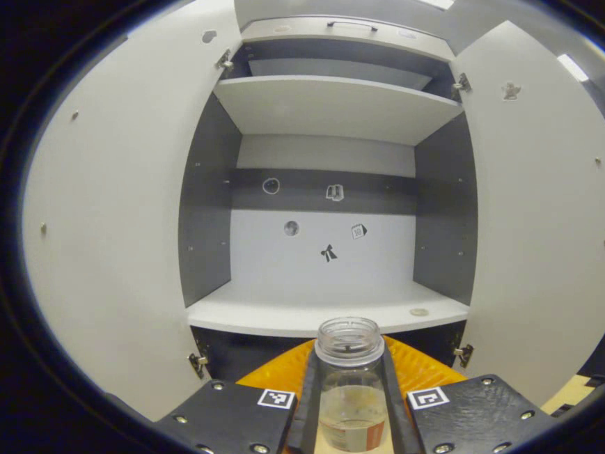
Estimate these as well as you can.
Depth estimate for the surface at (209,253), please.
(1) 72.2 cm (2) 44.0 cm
2
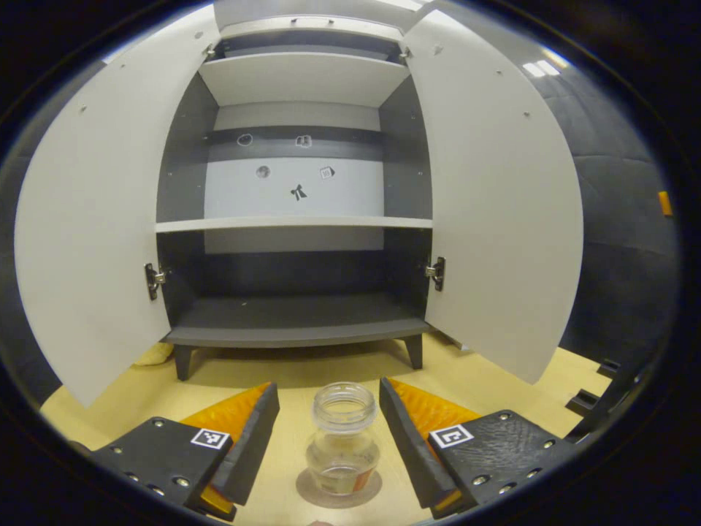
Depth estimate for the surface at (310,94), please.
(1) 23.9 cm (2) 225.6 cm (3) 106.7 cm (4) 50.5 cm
4
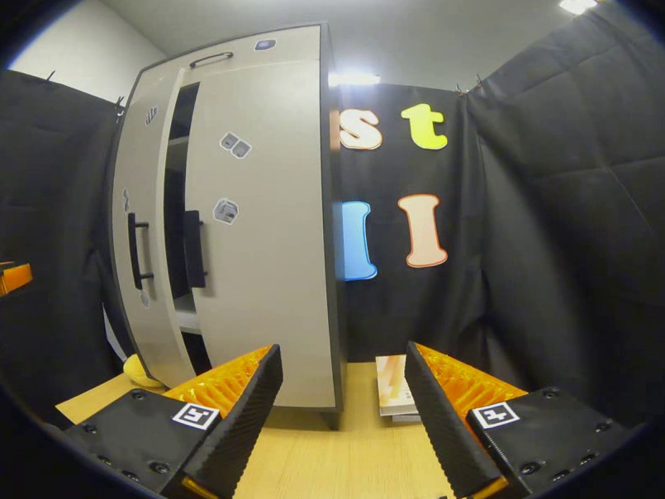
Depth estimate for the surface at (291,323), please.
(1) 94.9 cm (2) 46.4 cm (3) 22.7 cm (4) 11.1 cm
2
